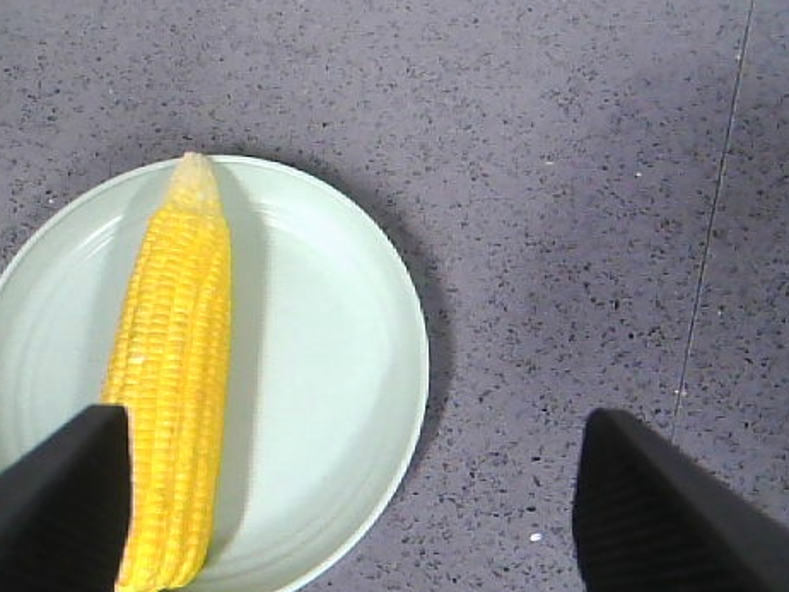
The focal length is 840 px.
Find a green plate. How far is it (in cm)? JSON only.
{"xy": [328, 394], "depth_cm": 36.0}
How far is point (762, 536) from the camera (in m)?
0.084
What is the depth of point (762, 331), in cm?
36.1
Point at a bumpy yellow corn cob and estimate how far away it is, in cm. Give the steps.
Location: (168, 360)
Endpoints: (108, 373), (225, 381)
Span in the image = sqrt((225 - 108)**2 + (381 - 373)**2) = 117 px
Real span ~ 4.5 cm
Distance = focal length * real span / span in the image = 840 * 4.5 / 117 = 32.3 cm
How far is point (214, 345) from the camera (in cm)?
33.9
